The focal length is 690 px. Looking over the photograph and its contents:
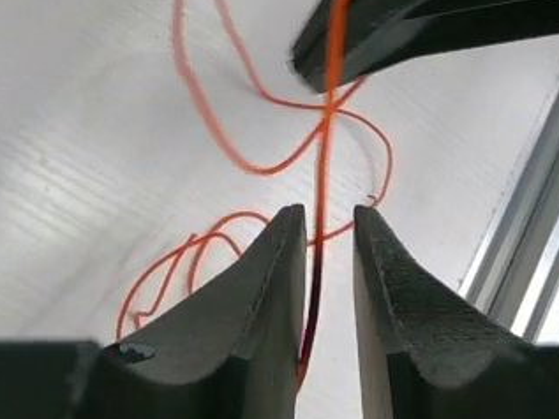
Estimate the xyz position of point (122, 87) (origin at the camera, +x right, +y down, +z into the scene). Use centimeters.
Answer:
(-6.9, -5.4, 30.6)

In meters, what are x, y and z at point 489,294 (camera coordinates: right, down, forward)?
(0.115, 0.047, 0.378)

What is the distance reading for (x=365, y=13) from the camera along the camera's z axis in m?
0.160

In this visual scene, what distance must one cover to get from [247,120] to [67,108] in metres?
0.080

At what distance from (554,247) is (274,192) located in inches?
6.98

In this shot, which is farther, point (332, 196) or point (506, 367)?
point (332, 196)

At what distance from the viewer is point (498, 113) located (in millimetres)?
385

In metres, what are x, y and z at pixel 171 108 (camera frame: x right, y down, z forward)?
(-0.048, -0.046, 0.314)

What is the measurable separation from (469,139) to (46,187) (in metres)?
0.220

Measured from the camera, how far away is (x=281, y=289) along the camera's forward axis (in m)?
0.103

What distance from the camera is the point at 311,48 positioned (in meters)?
0.181

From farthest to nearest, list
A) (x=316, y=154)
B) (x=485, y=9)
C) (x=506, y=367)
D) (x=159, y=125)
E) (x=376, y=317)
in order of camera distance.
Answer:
1. (x=316, y=154)
2. (x=159, y=125)
3. (x=485, y=9)
4. (x=376, y=317)
5. (x=506, y=367)

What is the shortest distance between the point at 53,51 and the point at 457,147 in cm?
21.1

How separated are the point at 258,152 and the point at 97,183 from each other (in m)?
0.075

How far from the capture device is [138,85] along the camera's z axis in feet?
1.013

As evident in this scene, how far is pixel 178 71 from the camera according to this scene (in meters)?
0.316

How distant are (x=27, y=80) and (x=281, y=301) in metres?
0.228

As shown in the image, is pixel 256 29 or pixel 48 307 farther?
pixel 256 29

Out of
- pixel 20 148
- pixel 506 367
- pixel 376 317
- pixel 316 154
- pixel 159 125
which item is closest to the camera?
pixel 506 367

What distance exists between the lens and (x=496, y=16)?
171 millimetres

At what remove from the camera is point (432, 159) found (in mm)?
367

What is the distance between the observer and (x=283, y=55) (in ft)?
1.100

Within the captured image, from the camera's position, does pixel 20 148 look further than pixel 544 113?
No
